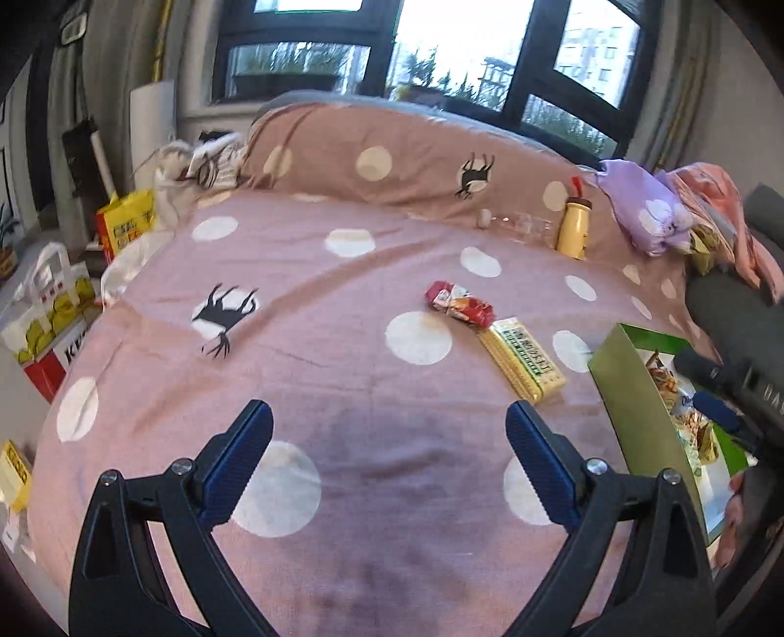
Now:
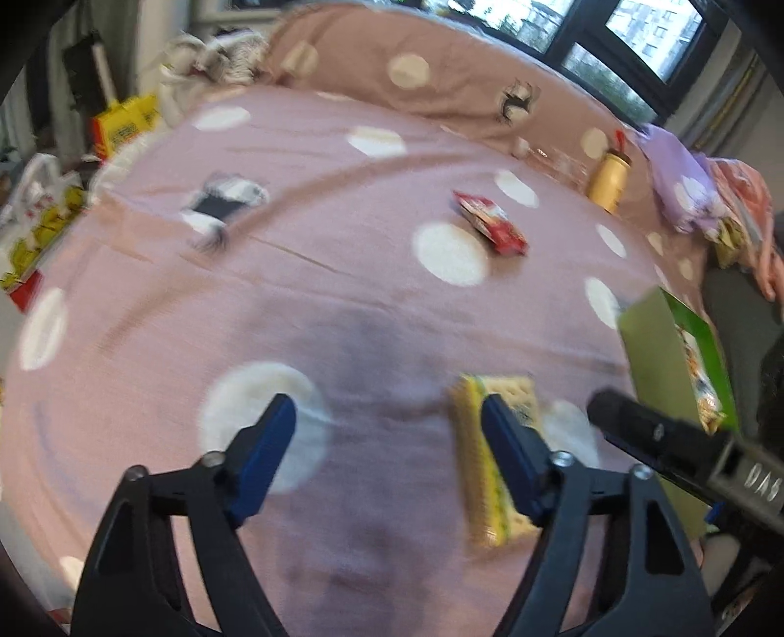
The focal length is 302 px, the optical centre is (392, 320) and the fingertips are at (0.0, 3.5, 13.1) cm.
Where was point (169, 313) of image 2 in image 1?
[189, 403]
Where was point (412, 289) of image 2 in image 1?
[384, 374]
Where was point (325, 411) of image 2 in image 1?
[316, 475]
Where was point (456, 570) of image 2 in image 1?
[436, 596]
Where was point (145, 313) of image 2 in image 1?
[169, 403]
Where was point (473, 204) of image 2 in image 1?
[438, 288]
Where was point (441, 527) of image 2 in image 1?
[418, 562]
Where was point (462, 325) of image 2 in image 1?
[430, 399]
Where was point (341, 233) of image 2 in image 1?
[323, 333]
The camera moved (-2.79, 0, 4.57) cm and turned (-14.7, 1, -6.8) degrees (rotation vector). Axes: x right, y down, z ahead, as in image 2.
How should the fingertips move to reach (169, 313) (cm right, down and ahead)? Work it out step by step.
Match in image 1: (189, 403)
Lens distortion: too large to triangulate
Estimated depth ≈ 14.9 cm
Right of the camera ≈ -13.8 cm
Down from the camera ≈ -0.5 cm
Offset = (right, down, depth) − fingertips = (-13.8, -0.5, 14.9) − (0.0, 3.5, 13.1) = (-13.8, -4.0, 1.8) cm
If I closed now, would that point be between the fingertips? no
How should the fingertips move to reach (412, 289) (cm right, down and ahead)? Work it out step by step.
Match in image 1: (384, 374)
Lens distortion: small
Corrected for the turn = (384, 374) rotated by (14.7, -1, 6.8) degrees = (377, 294)
Shift in x = 377 − 412 = -35 px
Pixels from centre = 377 − 392 = -15 px
Depth = (focal length × move right − pixels from centre × move ahead) / shift = (302 × (-2.79) − (-15) × 4.57) / (-35) = (-842.58 − (-68.55)) / (-35) = -774.03 / (-35) = 22.1 cm
Right of the camera = (x − centre x) × depth / focal length = (412 − 392) × 22.1 / 302 = 1.5 cm
Down from the camera = (y − centre y) × depth / focal length = (289 − 320) × 22.1 / 302 = -2.3 cm
Offset = (right, down, depth) − fingertips = (1.5, -2.3, 22.1) − (0.0, 3.5, 13.1) = (1.5, -5.8, 9.0) cm
If I closed now, would that point be between the fingertips? no
